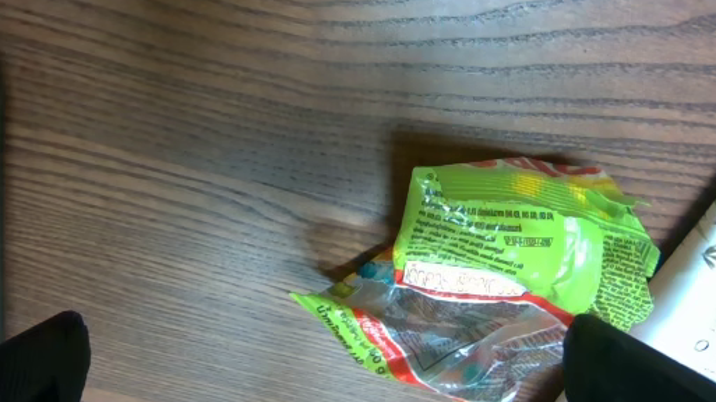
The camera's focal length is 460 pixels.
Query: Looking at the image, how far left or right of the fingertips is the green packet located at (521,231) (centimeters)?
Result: 7.2 centimeters right
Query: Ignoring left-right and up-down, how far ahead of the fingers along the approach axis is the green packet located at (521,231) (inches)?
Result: roughly 2.6 inches
